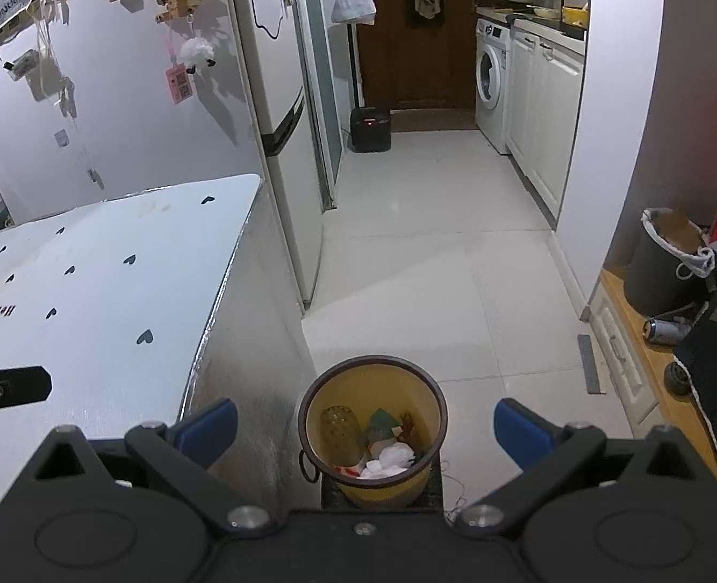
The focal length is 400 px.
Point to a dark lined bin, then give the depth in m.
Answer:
(667,264), 0.866 m

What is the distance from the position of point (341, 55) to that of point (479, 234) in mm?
1581

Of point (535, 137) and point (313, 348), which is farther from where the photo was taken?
point (535, 137)

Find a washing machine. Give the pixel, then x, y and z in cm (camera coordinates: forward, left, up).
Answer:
[492, 81], at (208.2, -79.8, 127.2)

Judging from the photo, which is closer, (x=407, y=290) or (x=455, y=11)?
(x=407, y=290)

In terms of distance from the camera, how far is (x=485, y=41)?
212.2 centimetres

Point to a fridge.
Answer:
[274,92]

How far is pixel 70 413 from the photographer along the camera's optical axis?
39.9cm

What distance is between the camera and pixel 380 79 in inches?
108.90

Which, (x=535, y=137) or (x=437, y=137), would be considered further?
(x=437, y=137)

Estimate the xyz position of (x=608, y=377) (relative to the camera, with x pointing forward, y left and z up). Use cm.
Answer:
(115.1, -85.1, -29.0)

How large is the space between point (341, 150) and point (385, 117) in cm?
35.7

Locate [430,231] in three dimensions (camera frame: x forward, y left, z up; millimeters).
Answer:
(1817, -332, 277)

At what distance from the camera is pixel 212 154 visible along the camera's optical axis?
104.2cm

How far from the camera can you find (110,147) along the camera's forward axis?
100.1cm

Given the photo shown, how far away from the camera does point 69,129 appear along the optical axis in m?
0.943

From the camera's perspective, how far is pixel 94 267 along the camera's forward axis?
2.036ft

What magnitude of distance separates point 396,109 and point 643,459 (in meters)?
3.248

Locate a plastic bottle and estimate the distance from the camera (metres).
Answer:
(342, 433), 0.701 metres

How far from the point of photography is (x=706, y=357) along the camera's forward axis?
72.8cm

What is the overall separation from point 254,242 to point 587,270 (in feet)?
3.960
